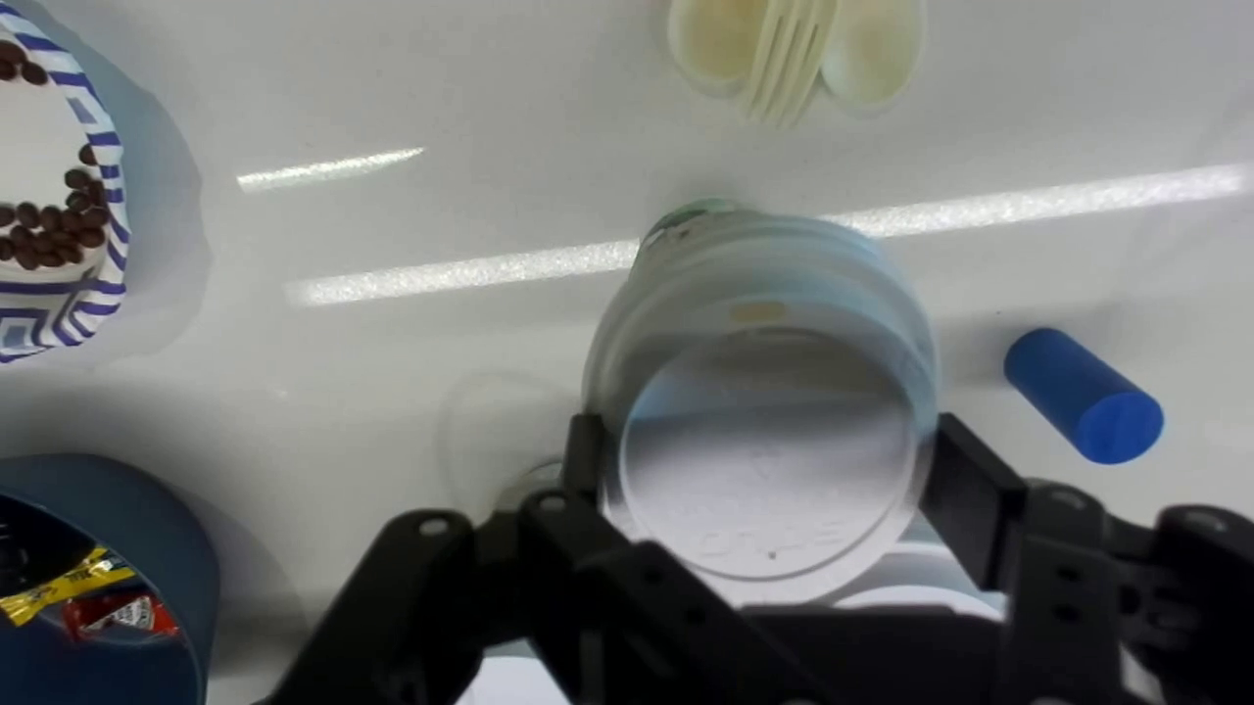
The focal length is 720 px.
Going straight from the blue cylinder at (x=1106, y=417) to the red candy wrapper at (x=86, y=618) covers 456 millimetres.
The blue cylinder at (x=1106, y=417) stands 63 millimetres high.
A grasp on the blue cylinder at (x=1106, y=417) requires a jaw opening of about 30 millimetres.
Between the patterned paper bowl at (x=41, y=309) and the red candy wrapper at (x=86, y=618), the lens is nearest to the patterned paper bowl.
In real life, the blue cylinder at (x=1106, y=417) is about 65 millimetres long.
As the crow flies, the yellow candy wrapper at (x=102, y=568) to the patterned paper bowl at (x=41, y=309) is 140 millimetres.
